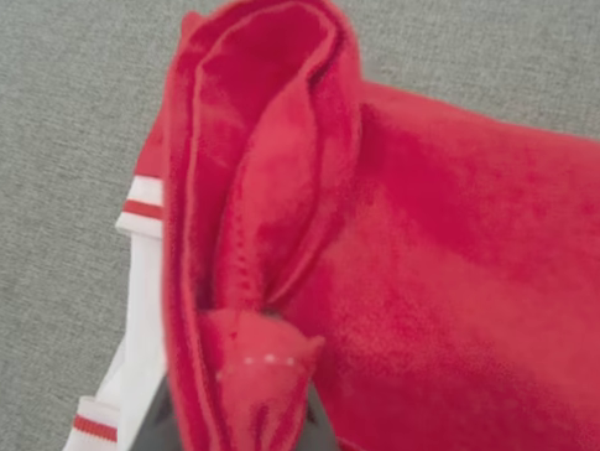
Query: Estimate the camera's range to pixel (90, 115). (in cm) Use a full sentence.
Result: The camera's distance to pixel (90, 115) comes out to 21.3 centimeters.
Query: So how far away from us is pixel (10, 299) in this picture (cm)? Use a full sentence.
Result: As far as I can tell, pixel (10, 299) is 18.4 centimeters from the camera.
Query: Please give distance of pixel (115, 32) from pixel (22, 91). (in cm) Use a full sentence.
Result: The distance from pixel (115, 32) to pixel (22, 91) is 4.1 centimeters.
Query: What depth does the camera see pixel (115, 32) at (cm)? Use a full sentence.
Result: As far as I can tell, pixel (115, 32) is 23.2 centimeters from the camera.
Query: What distance is pixel (61, 17) from the camera at (cm)? Use a full sentence.
Result: The estimated depth of pixel (61, 17) from the camera is 24.2 centimeters.
Query: When you look at this photo, can you tell me which of the two, pixel (22, 91) or pixel (587, 93), is positioned farther away from the camera that took it? Use a full sentence.
Result: When pixel (22, 91) and pixel (587, 93) are compared by camera distance, the farther is pixel (22, 91).
Query: distance from pixel (10, 299) to pixel (587, 93) (cm)? Use a full sentence.
Result: Measured in 3D, the distance from pixel (10, 299) to pixel (587, 93) is 18.2 centimeters.
